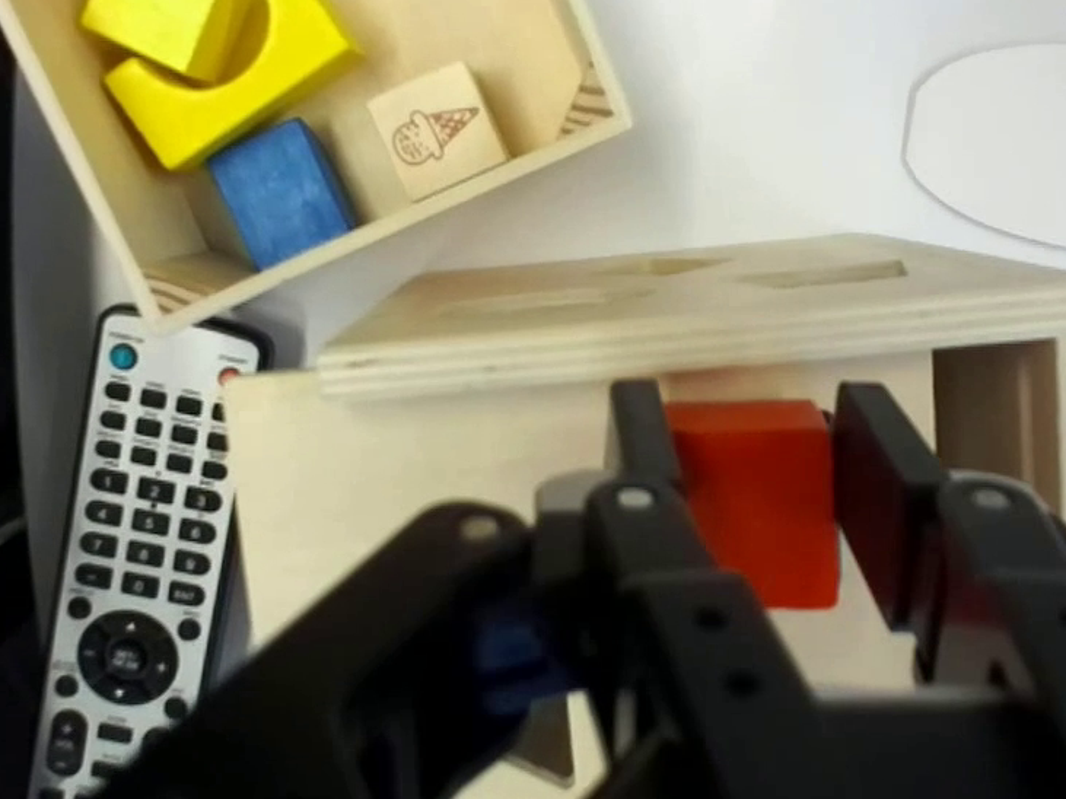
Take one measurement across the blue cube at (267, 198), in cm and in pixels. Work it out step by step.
Real span ≈ 3.2 cm
Edge pixels: (232, 216), (330, 168)
Span in the image = √((330 - 232)² + (216 - 168)²) = 109 px
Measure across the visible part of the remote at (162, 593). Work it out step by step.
Real span ≈ 5.0 cm
Edge pixels: (58, 576), (223, 603)
Span in the image = √((223 - 58)² + (603 - 576)²) = 167 px
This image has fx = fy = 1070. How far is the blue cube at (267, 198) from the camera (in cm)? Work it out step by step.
Depth = focal length · real span / span in the image = 1070 · 3.2 / 109 = 31.4 cm
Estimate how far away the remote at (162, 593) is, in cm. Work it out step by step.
Depth = focal length · real span / span in the image = 1070 · 5.0 / 167 = 32.0 cm
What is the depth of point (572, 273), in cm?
28.7
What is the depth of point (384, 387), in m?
0.185
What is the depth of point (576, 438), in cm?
19.4
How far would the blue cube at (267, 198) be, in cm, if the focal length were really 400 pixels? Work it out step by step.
Depth = focal length · real span / span in the image = 400 · 3.2 / 109 = 11.7 cm
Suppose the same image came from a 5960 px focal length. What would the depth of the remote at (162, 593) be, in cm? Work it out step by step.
Depth = focal length · real span / span in the image = 5960 · 5.0 / 167 = 178.4 cm
